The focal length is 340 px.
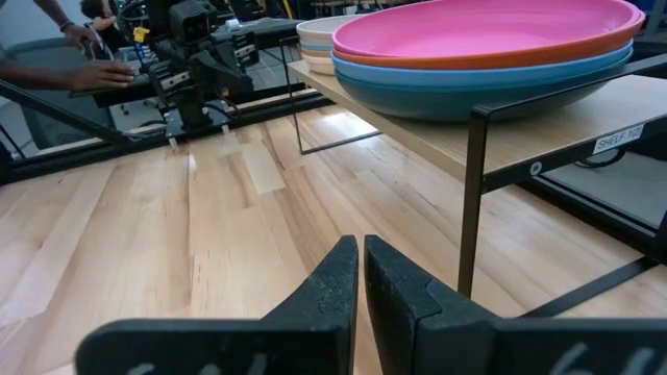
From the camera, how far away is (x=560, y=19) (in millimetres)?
256

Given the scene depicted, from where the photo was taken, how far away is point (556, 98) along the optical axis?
6.93 inches

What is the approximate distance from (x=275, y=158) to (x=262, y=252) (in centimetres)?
23.5

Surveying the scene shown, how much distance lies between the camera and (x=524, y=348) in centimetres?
3.6

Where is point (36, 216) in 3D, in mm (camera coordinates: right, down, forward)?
(-443, 43, 506)

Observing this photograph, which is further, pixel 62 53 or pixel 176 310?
pixel 62 53

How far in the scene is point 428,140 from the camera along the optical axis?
214 millimetres

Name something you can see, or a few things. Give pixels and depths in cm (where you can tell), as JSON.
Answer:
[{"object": "dark teal plate", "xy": [499, 96]}, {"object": "orange plate", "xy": [589, 52], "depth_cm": 17.6}, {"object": "bright blue plate", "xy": [521, 71], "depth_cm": 17.8}]

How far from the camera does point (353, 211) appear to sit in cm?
42.1

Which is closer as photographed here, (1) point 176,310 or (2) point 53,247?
(1) point 176,310

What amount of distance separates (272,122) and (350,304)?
2.299 ft

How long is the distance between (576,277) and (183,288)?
372 mm

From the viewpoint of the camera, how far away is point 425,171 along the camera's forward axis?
482 mm

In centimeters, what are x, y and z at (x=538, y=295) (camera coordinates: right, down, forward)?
(17.9, 9.2, 28.9)

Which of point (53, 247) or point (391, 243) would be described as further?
point (53, 247)

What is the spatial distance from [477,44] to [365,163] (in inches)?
10.25

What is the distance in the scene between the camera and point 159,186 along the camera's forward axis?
53.7 centimetres

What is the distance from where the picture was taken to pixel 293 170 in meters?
0.531
